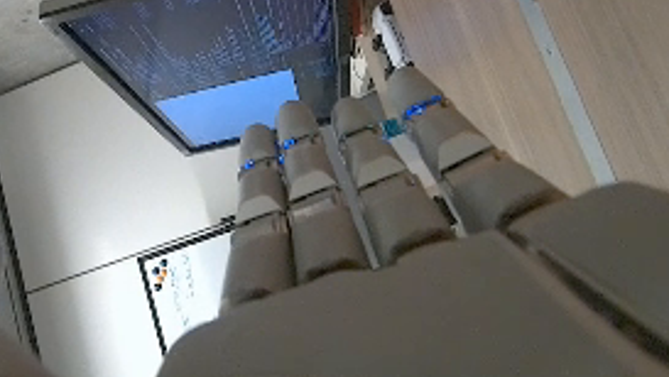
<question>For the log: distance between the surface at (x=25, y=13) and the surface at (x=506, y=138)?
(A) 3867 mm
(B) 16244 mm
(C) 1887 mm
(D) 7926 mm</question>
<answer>(C) 1887 mm</answer>
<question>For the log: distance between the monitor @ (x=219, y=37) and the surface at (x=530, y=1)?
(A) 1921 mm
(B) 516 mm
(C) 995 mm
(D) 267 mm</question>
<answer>(B) 516 mm</answer>
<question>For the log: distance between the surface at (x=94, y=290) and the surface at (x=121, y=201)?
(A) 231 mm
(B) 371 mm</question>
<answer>(B) 371 mm</answer>
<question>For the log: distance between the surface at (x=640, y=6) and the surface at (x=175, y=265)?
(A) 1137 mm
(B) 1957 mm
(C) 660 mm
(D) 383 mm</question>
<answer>(B) 1957 mm</answer>
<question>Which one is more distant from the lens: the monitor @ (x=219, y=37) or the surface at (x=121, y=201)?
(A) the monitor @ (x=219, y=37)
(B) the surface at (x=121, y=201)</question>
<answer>(B) the surface at (x=121, y=201)</answer>
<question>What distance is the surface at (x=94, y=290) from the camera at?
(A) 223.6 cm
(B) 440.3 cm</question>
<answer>(A) 223.6 cm</answer>
